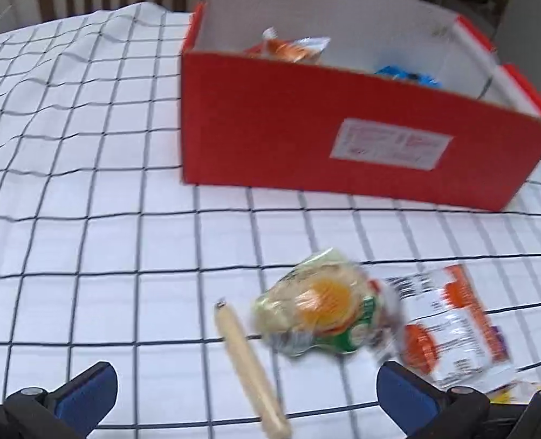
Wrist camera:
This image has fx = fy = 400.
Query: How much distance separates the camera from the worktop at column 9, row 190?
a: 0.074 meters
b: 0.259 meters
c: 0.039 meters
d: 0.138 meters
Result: b
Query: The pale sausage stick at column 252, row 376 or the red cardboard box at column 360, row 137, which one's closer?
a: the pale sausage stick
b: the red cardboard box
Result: a
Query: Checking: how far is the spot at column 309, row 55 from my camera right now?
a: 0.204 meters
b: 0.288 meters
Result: b
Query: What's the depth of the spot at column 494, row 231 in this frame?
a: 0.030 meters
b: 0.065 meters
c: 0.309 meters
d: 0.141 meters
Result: c
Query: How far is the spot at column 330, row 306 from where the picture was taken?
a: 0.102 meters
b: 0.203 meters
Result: b
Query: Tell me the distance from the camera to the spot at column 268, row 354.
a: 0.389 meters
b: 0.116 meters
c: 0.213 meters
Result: c
